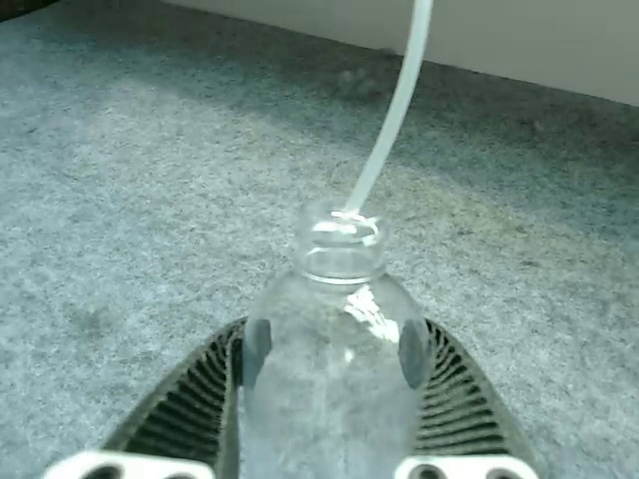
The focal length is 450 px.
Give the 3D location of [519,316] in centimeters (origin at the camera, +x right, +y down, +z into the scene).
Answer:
(9.7, 4.0, 23.3)

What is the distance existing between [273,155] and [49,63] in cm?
29.5

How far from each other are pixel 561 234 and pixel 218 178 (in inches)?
8.96

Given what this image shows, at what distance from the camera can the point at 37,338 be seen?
23.1 cm

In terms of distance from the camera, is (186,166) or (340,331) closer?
(340,331)

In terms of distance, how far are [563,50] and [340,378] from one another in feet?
1.242

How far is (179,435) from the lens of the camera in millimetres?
78

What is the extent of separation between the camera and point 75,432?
0.648 ft

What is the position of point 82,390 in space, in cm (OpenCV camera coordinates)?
(-11.6, 7.0, 21.1)

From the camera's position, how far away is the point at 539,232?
27.3 cm

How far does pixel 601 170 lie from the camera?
1.023 ft

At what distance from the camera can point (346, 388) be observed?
0.093 metres

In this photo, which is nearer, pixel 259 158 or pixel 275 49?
pixel 259 158

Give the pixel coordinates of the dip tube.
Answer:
(394,119)

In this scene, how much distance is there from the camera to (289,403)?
95 millimetres

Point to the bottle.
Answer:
(335, 318)

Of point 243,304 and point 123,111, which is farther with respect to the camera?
point 123,111

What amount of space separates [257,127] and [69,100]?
0.181m

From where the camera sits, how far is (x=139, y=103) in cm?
39.5
